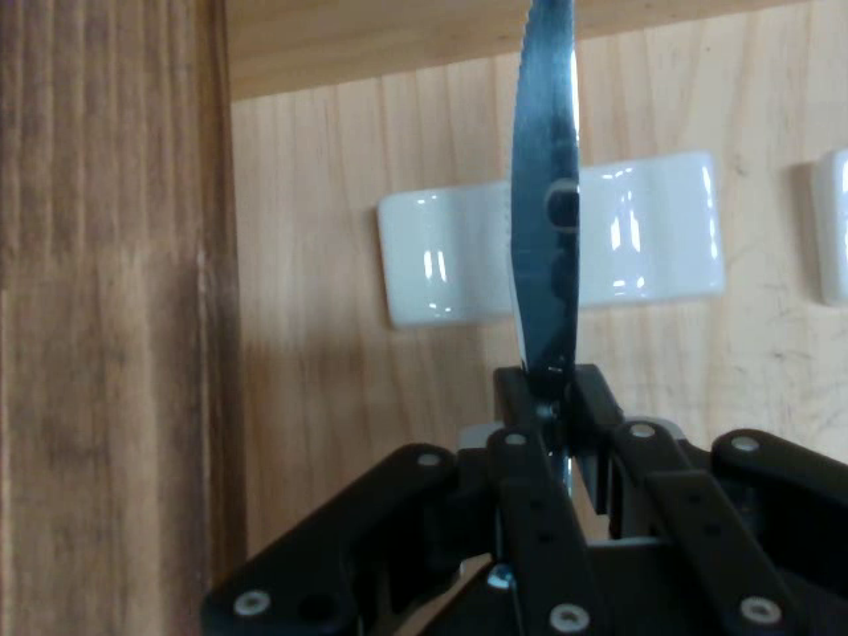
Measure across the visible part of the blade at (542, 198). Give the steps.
Actual span ≈ 1.4 cm
Edges: (512, 198), (578, 198)
Span in pixels = 578 − 512 = 66 px
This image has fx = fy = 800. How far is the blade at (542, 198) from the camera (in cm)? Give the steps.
Distance from the camera = focal length × actual span / span in pixels = 800 × 1.4 / 66 = 17.0 cm
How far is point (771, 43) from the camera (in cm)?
25.7
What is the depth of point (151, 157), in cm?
17.7
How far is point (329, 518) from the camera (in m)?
0.12
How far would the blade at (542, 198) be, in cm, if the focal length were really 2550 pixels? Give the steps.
Distance from the camera = focal length × actual span / span in pixels = 2550 × 1.4 / 66 = 54.1 cm
